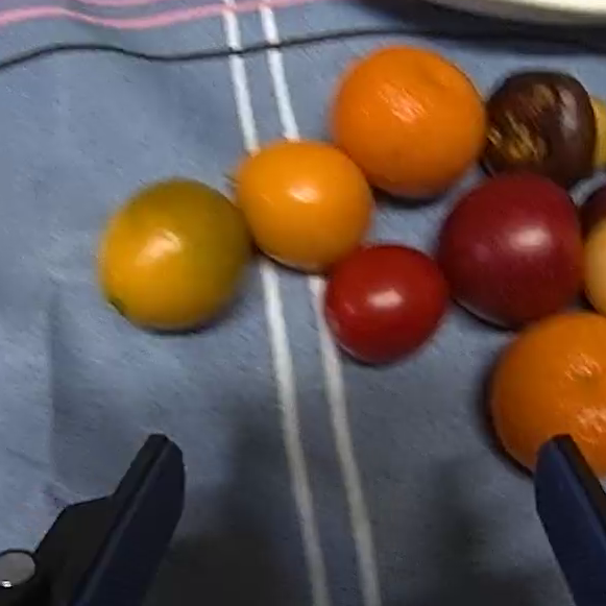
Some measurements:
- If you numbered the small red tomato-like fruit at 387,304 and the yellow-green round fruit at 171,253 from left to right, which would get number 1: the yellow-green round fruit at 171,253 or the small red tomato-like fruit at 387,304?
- The yellow-green round fruit
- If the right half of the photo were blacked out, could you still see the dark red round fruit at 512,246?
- No
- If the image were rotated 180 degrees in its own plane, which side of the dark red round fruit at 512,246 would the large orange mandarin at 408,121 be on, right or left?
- Right
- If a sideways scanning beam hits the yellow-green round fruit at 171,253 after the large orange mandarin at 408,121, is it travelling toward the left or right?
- Left
